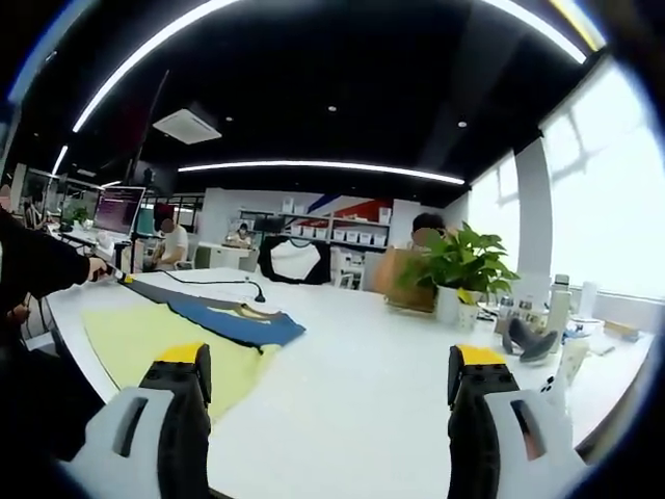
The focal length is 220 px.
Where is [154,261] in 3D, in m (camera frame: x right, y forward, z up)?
(-2.025, 1.928, -0.147)

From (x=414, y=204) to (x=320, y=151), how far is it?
2859 mm

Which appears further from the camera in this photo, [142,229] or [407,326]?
[142,229]

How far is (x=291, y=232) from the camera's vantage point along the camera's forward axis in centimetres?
561.1

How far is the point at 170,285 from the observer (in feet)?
2.023

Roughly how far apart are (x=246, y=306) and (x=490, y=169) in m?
3.932

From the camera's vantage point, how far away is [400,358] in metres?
0.389

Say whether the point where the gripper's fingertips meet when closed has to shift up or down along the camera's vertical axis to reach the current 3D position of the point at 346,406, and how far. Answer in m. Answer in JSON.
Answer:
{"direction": "down", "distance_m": 0.146}

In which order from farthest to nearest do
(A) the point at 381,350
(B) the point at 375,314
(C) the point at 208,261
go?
1. (C) the point at 208,261
2. (B) the point at 375,314
3. (A) the point at 381,350

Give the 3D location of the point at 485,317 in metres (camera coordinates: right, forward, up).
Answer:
(0.675, 0.743, -0.299)

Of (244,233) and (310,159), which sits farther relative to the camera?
(244,233)

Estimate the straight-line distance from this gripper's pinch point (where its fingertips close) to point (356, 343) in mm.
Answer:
363

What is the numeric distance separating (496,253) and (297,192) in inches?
221.53

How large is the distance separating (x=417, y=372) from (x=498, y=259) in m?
0.495

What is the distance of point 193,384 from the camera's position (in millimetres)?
65

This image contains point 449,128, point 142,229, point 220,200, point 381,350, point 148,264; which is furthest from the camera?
point 220,200

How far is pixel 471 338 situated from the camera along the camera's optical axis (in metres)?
0.504

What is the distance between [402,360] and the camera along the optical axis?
0.378 meters

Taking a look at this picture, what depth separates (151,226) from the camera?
1545mm

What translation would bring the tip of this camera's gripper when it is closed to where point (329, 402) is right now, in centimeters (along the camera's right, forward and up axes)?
(-1.2, 10.5, -14.4)

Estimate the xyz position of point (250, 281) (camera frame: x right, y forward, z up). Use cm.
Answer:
(-39.2, 103.1, -16.1)

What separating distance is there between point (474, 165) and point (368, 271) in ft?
9.924

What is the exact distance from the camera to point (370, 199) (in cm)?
544.1

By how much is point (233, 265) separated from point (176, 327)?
355.3cm

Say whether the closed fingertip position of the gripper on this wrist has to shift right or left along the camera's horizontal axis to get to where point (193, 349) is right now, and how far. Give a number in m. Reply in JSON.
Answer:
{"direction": "left", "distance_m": 0.083}

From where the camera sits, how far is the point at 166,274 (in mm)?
746

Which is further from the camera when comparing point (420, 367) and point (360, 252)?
point (360, 252)
